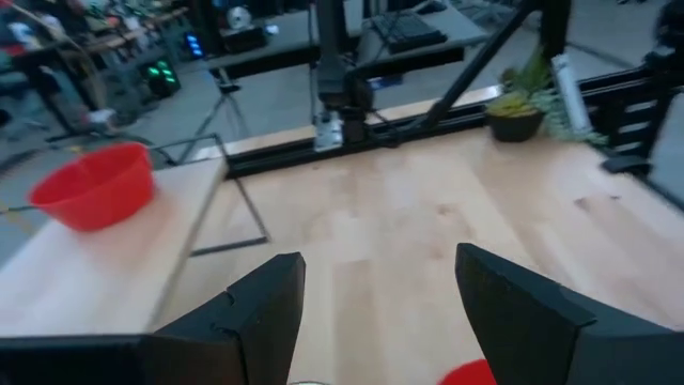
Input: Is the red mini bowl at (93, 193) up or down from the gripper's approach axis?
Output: down
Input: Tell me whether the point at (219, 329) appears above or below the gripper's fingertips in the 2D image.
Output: below
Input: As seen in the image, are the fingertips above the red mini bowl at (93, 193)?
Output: no
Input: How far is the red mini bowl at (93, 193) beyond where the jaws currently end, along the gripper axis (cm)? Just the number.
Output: 20
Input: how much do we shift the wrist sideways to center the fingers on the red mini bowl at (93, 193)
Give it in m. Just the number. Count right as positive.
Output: -0.24
